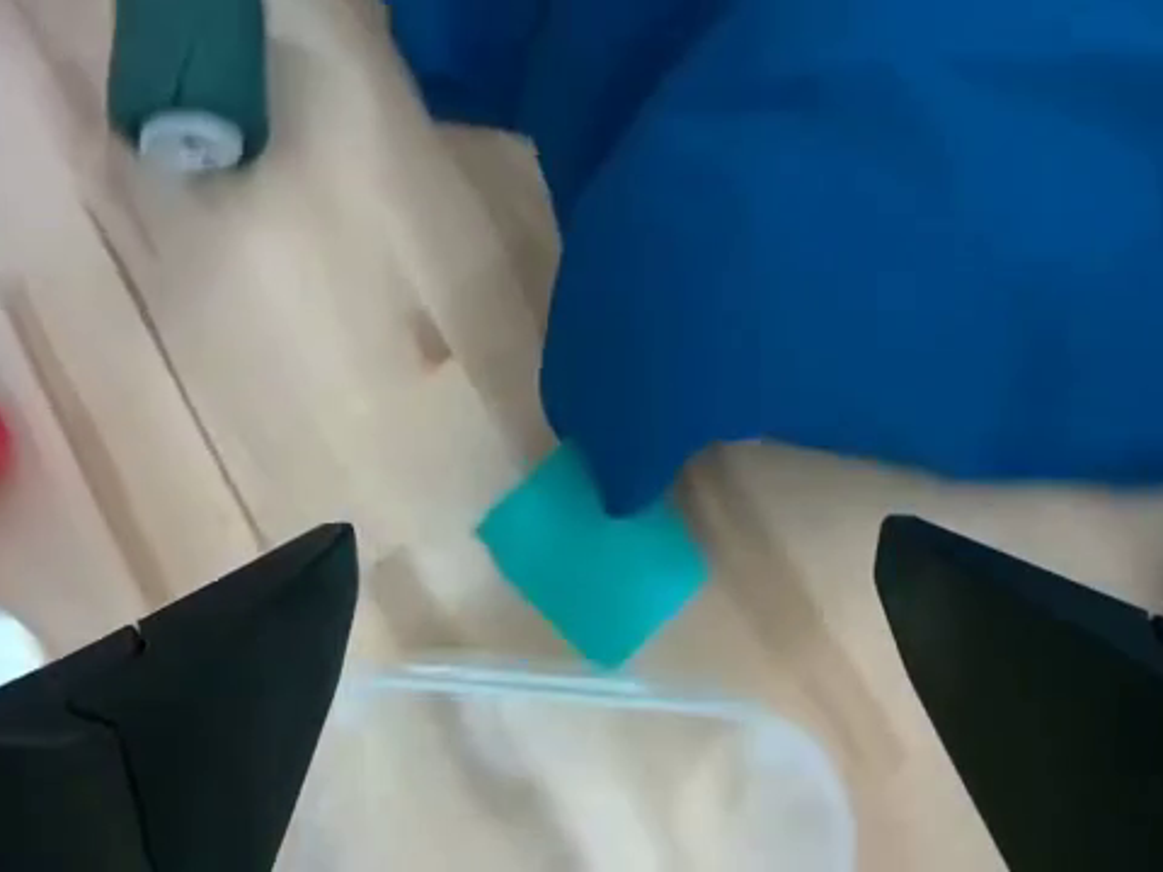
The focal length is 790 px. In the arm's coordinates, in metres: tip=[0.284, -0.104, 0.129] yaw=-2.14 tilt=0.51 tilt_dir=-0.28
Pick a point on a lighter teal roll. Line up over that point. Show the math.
Lighter teal roll: pixel (592, 555)
Spot straight below the gripper: (664, 552)
Gap right in the image ≈ -0.017 m
Gap up in the image ≈ -0.001 m
Image right, in the arm's axes = (cos(yaw), sin(yaw)) = (cos(-2.14), sin(-2.14)) = (-0.539, -0.842)
Image up, in the arm's axes = (-sin(yaw), cos(yaw)) = (0.842, -0.539)
Move = gap right · image right + gap up · image up = -0.017 · (-0.539, -0.842) + (-0.001) · (0.842, -0.539) = (0.008, 0.015) m
Target = tip + move = (0.284, -0.104) + (0.008, 0.015) = (0.292, -0.089) m
Length of the move = √(0.008² + 0.015²) = 0.017 m
Lined up before moving (within 0.02 m)? 0.017 < 0.02, so yes
